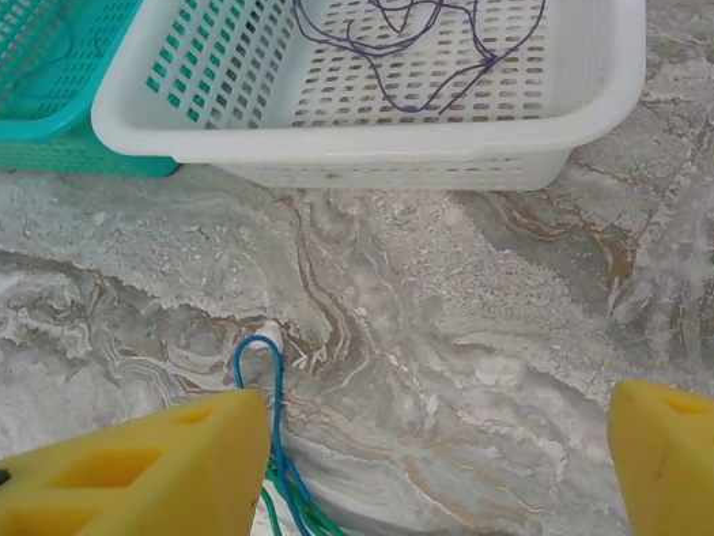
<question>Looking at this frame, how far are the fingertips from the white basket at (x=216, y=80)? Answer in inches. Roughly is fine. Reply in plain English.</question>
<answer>12 inches, roughly.</answer>
